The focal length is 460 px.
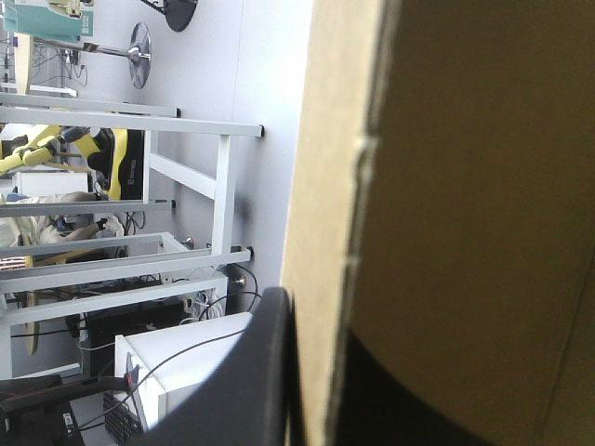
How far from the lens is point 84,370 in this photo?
1.943 m

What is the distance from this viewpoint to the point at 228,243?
1842 mm

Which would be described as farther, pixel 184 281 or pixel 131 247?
pixel 131 247

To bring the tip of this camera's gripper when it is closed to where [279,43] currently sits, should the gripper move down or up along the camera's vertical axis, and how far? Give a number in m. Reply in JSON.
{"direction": "up", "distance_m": 0.629}

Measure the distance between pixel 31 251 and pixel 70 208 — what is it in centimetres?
29.4

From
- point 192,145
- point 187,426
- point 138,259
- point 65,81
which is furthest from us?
point 65,81

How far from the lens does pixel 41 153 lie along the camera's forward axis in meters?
2.565

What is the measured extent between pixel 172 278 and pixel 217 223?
0.459 m

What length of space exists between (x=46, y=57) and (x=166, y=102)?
8.964 feet

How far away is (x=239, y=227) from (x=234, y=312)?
0.382 metres

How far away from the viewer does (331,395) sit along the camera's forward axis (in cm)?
7.1

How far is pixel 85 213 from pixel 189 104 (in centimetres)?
88.6

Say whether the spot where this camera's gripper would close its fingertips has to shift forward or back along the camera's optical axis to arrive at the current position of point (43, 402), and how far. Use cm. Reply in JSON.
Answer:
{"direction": "forward", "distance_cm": 124.6}

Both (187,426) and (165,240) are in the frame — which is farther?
(165,240)

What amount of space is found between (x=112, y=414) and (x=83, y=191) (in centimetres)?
231.4

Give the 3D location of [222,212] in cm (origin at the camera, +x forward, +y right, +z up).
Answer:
(176.7, -27.5, -4.8)

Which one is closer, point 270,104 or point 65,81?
point 270,104

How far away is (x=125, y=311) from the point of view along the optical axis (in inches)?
76.27

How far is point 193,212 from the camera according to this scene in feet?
7.882

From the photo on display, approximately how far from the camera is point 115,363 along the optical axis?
1635mm

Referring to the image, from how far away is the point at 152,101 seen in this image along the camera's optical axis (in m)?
2.839

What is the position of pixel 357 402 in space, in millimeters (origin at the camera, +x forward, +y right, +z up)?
(68, 9, -30)

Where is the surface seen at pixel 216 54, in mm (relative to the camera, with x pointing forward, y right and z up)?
(2164, -365, 685)

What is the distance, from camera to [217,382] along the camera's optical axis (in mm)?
75

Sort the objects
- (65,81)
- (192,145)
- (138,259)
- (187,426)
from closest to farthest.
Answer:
(187,426)
(138,259)
(192,145)
(65,81)

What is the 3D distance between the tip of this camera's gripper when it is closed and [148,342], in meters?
1.624

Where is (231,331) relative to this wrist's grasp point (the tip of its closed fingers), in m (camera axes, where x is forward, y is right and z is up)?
(1.599, -0.236, -0.459)
